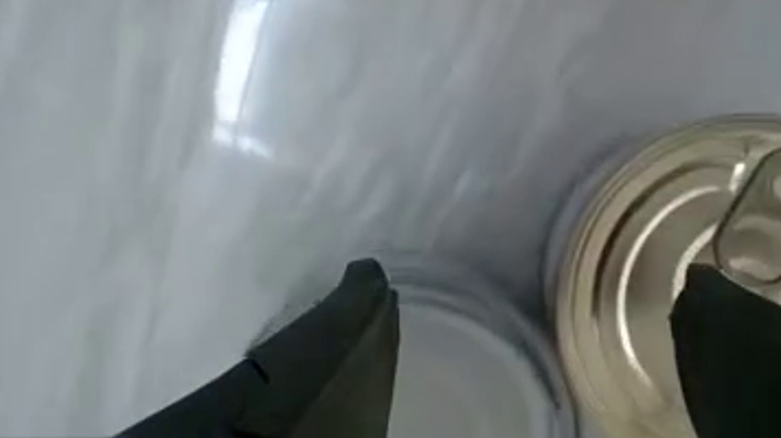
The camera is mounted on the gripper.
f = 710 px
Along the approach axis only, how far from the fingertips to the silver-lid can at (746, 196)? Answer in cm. Approx. 5.8cm.
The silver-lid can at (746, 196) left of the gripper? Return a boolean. False
